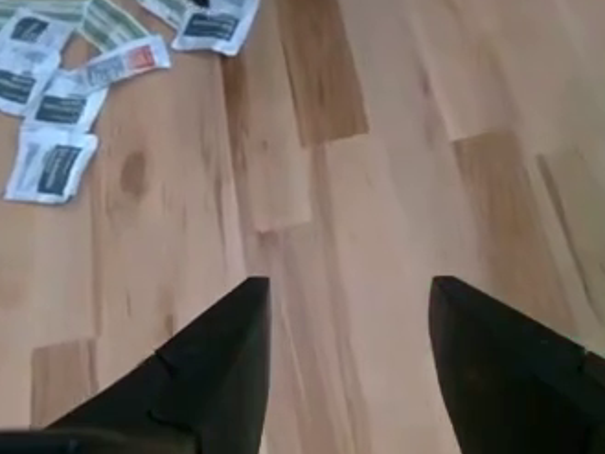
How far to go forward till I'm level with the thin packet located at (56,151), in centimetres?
28.5 centimetres.
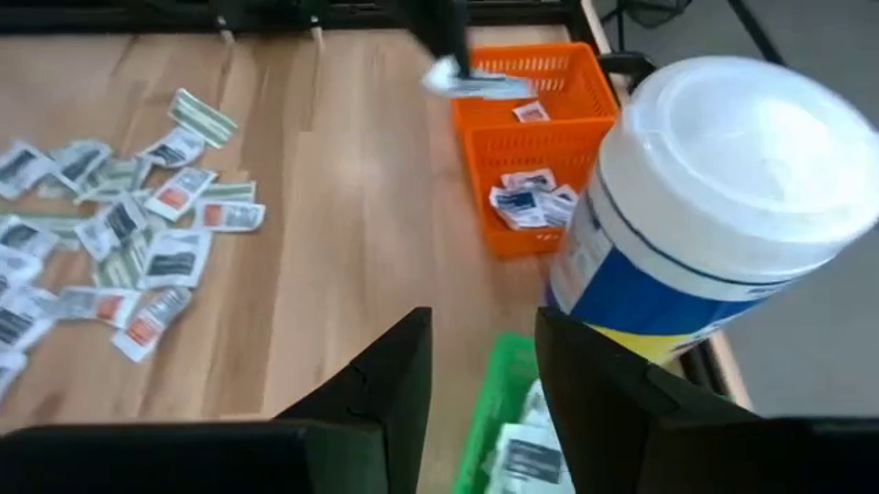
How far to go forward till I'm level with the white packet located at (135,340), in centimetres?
19.7 centimetres.
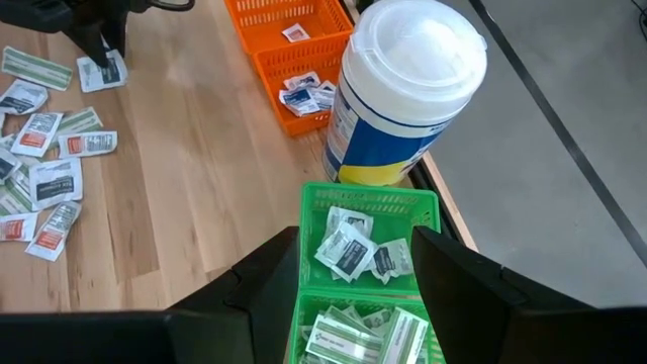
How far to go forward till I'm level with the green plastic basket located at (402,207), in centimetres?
26.3 centimetres.
